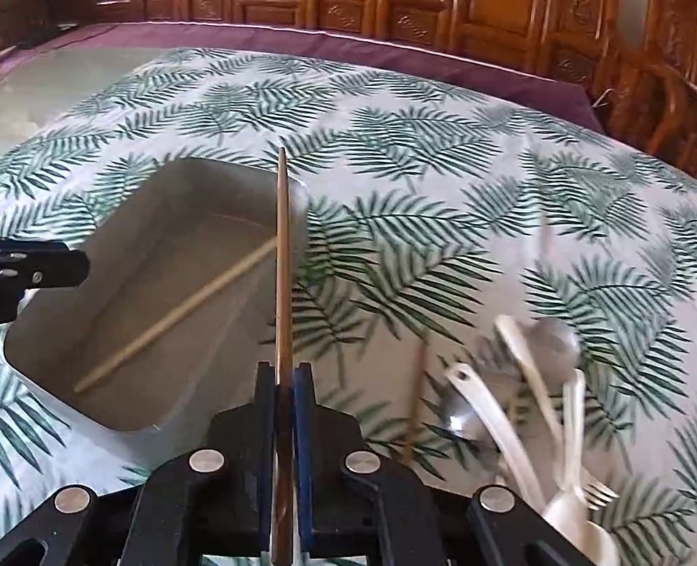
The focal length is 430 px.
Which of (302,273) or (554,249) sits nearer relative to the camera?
(302,273)

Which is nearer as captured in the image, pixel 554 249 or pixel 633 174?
pixel 554 249

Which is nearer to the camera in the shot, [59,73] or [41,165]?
[41,165]

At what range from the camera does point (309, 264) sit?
12.39 inches

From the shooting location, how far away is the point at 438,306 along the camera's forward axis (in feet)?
0.98

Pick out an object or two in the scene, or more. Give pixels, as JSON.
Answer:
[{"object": "dark wooden chopstick", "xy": [283, 248]}]

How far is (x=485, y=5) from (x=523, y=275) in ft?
3.42

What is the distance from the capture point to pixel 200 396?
0.623 ft

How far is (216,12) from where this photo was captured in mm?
1202

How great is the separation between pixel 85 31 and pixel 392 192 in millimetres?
1586

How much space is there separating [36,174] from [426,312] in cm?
42.4

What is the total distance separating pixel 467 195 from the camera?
395 millimetres

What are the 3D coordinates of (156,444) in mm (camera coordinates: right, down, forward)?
(-86, 76, 173)

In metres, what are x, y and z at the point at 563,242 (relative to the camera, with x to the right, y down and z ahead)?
(0.201, -0.036, 0.365)

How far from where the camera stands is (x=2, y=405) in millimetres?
202

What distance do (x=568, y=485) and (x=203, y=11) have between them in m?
1.57

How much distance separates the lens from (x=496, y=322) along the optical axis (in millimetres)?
287

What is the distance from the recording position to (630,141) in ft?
2.40
